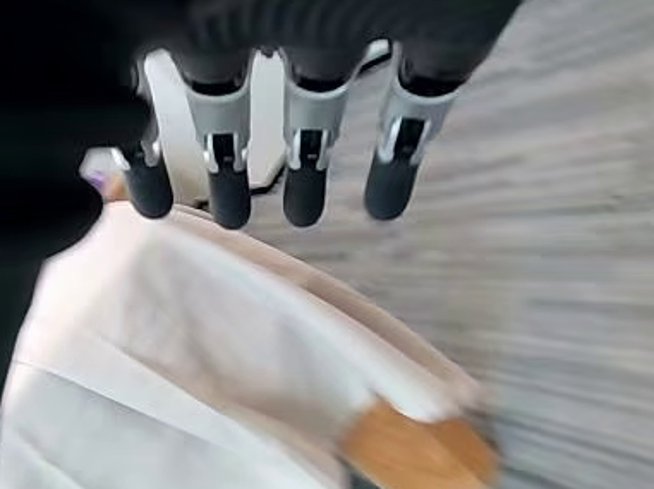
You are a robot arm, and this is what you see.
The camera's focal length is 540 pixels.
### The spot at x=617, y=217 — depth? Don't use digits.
Eighty-two centimetres

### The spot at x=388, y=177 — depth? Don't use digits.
Fifteen centimetres

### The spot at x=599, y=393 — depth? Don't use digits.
Sixty-nine centimetres

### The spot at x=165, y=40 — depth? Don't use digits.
Seven centimetres

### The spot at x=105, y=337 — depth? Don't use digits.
Forty-two centimetres

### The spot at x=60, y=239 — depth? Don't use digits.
Six centimetres

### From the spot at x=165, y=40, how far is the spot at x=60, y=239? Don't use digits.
Three centimetres

